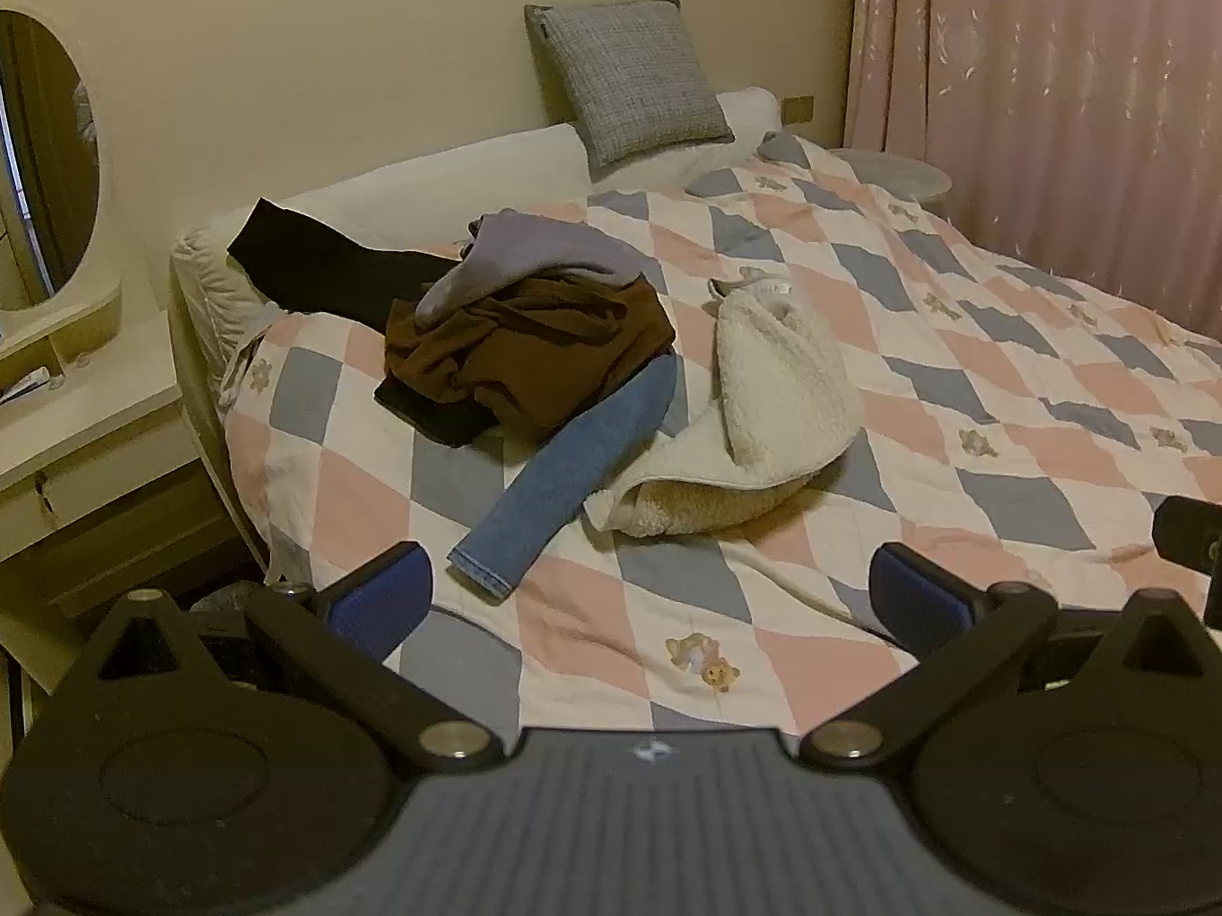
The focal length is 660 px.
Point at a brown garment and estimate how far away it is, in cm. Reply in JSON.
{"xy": [537, 350], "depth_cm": 74.2}
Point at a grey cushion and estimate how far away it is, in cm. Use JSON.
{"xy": [637, 86], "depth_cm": 137.0}
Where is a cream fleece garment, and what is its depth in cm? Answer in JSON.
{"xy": [781, 418], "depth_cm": 75.0}
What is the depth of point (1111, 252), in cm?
161.6
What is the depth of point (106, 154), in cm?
83.6
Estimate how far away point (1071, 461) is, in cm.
76.0
